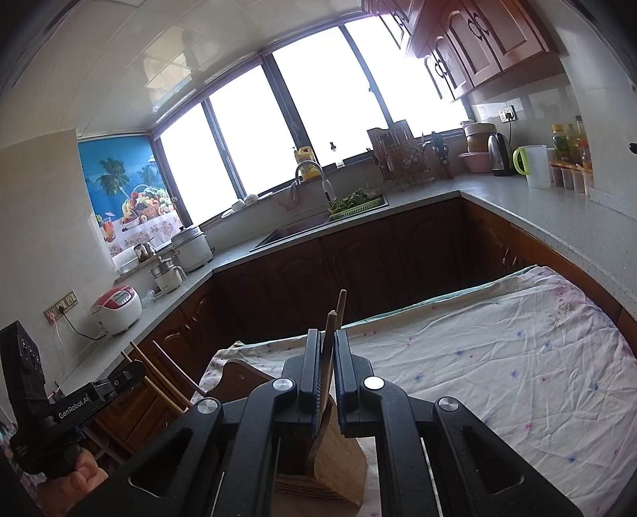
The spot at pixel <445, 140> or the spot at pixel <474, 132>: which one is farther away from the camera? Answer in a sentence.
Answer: Of the spot at pixel <445, 140> and the spot at pixel <474, 132>, the one with the larger depth is the spot at pixel <445, 140>.
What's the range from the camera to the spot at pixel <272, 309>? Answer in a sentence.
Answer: Judging by eye, the spot at pixel <272, 309> is 1.43 m from the camera.
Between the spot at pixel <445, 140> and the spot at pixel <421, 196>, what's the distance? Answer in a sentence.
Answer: The distance of the spot at pixel <445, 140> from the spot at pixel <421, 196> is about 0.56 m.
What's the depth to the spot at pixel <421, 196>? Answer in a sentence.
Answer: Looking through the camera, the spot at pixel <421, 196> is about 1.07 m away.
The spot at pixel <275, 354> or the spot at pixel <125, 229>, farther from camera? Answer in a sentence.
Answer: Out of the spot at pixel <275, 354> and the spot at pixel <125, 229>, the one further from the camera is the spot at pixel <125, 229>.
